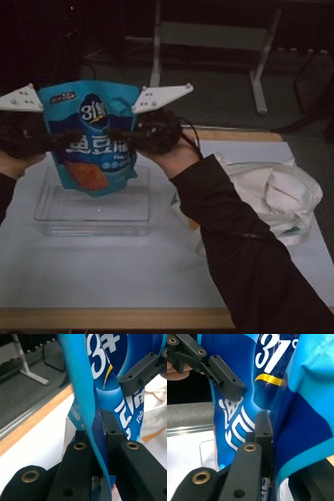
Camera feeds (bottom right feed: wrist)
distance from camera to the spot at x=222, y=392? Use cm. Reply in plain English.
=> The spot at x=222, y=392 is at a depth of 12.9 centimeters.
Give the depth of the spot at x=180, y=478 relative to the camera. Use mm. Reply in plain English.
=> In camera coordinates, the spot at x=180, y=478 has a depth of 362 millimeters.
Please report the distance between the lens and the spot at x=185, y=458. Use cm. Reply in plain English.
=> Along the camera's viewing axis, the spot at x=185, y=458 is 40.2 centimeters out.
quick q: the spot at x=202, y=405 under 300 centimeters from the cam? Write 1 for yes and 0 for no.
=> 1
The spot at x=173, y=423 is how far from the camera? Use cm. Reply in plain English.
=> The spot at x=173, y=423 appears at a camera distance of 134.4 centimeters.
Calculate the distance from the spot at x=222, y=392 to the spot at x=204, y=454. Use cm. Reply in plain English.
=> Going straight from the spot at x=222, y=392 to the spot at x=204, y=454 covers 32.8 centimeters.
